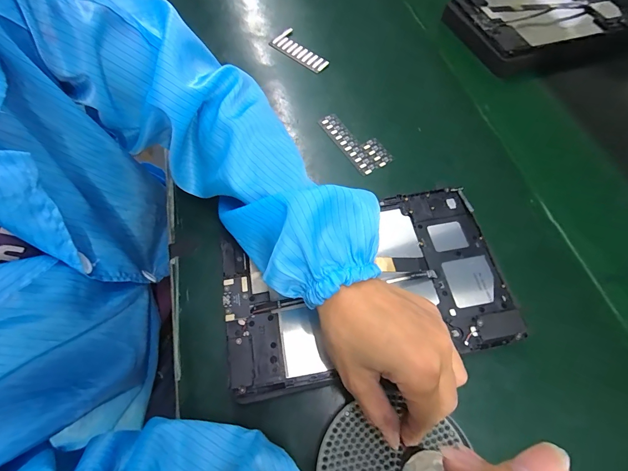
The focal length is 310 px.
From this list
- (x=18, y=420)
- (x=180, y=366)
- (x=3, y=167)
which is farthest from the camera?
(x=180, y=366)

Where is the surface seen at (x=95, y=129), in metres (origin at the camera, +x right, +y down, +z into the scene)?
(-0.168, -0.081, 0.242)

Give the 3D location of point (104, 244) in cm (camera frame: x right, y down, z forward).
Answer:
(-17.9, 0.7, 26.8)

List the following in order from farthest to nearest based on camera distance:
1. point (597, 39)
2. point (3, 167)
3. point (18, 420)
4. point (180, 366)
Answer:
point (597, 39) > point (180, 366) > point (18, 420) > point (3, 167)

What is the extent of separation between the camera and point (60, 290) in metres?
0.22

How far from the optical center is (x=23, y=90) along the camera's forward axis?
205 millimetres

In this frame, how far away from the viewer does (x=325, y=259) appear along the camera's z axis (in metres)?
0.21

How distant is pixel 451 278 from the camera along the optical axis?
0.28m

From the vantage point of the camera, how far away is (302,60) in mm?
445

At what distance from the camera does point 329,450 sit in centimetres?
23.7

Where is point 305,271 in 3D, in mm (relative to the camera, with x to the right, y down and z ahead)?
(-6, 24, 212)

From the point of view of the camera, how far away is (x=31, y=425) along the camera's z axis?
0.21 m

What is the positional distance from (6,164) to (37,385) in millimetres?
165

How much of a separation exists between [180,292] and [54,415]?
121 millimetres

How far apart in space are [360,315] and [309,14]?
976mm

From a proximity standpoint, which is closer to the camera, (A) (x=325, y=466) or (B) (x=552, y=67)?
(A) (x=325, y=466)

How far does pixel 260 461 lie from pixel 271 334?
8.7 cm

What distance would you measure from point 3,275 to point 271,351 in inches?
6.92

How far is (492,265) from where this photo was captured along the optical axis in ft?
0.91

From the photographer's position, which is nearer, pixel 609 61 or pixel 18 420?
pixel 18 420

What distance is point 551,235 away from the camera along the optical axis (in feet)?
1.04

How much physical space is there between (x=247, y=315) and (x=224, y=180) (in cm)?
11.3

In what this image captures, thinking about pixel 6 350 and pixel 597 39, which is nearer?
pixel 6 350
